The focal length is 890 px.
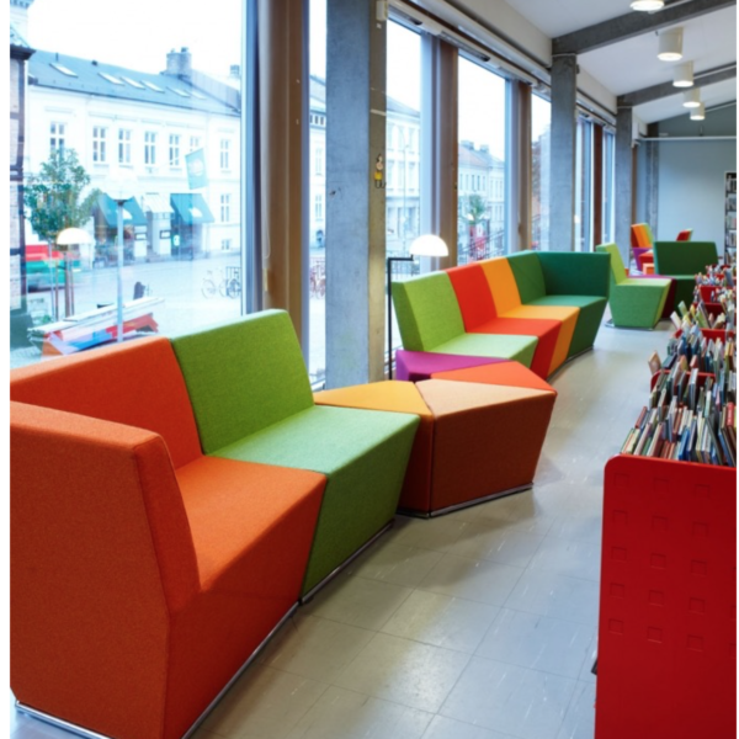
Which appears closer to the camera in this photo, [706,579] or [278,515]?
[706,579]

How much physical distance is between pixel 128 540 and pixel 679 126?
21.8 meters

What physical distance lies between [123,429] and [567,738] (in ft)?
4.87

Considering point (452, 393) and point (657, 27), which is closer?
point (452, 393)

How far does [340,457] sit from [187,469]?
575mm

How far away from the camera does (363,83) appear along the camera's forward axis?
20.1 feet

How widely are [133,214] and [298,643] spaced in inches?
105

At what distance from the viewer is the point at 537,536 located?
13.1ft

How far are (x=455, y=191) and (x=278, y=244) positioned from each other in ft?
10.9

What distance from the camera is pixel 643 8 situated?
8.29 m

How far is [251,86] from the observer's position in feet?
18.7

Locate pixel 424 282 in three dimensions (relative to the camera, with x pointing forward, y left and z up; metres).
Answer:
(6.24, -0.38, 0.61)

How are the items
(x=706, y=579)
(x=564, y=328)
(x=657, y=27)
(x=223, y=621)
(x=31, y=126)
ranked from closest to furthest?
1. (x=706, y=579)
2. (x=223, y=621)
3. (x=31, y=126)
4. (x=564, y=328)
5. (x=657, y=27)

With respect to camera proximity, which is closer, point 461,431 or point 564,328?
point 461,431

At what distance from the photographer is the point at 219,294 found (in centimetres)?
568

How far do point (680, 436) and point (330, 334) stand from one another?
14.2 feet

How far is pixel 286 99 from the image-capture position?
5703 mm

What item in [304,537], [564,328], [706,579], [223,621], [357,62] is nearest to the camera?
[706,579]

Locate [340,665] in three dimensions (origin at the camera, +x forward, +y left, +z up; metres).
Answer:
(2.88, 0.09, -0.95)

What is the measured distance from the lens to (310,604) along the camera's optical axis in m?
3.30

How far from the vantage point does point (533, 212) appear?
41.2 feet

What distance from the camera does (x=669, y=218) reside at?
2188 centimetres

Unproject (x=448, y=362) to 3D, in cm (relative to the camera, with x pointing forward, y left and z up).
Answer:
(549, -49, 4)
